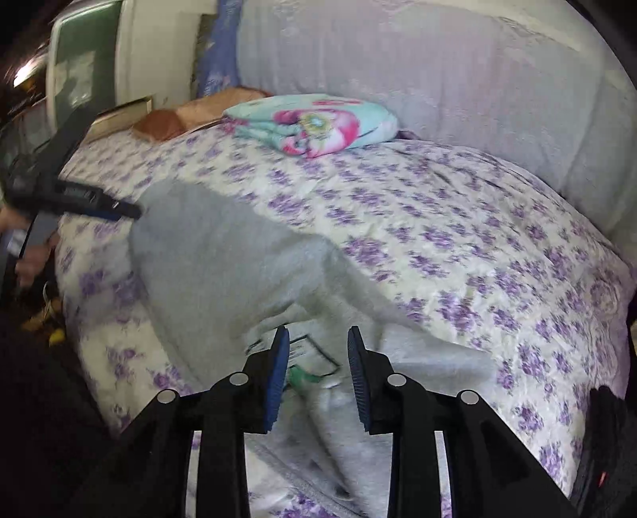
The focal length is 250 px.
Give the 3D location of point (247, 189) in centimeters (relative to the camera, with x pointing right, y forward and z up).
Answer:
(-12.9, 40.5, 14.6)

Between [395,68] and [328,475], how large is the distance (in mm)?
973

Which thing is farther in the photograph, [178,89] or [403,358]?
[178,89]

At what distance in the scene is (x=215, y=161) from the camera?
1.567ft

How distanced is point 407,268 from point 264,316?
8.08 inches

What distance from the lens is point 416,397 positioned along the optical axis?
0.066 metres

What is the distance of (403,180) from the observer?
0.573 metres

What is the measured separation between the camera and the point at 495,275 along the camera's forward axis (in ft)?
1.159

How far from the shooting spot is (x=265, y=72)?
859mm

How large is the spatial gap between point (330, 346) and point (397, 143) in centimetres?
71.0

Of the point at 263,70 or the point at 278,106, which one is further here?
the point at 263,70

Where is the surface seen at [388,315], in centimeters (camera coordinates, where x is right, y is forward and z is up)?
(6.6, 23.0, -4.2)

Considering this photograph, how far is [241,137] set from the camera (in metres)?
0.615

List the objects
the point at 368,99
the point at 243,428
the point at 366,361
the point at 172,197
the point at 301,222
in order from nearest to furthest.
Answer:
the point at 243,428 → the point at 366,361 → the point at 172,197 → the point at 301,222 → the point at 368,99

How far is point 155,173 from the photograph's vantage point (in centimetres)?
42.2

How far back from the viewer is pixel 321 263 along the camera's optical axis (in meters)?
0.276

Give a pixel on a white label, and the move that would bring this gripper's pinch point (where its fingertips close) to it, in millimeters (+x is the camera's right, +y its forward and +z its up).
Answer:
(307, 355), offset (-12, 68, -33)

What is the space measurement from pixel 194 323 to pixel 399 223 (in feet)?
1.166
